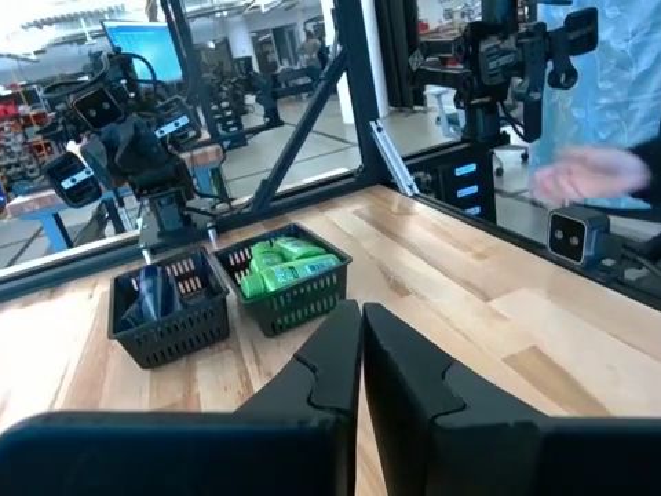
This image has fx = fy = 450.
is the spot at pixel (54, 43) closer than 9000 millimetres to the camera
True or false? True
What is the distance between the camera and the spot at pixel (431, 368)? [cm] Approximately 7.1 centimetres
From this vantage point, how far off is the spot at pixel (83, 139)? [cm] Approximately 53.3 centimetres
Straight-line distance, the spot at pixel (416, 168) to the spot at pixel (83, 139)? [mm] Approximately 543 millimetres
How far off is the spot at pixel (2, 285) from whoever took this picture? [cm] Approximately 68.6 centimetres
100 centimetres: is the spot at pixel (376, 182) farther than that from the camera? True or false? False
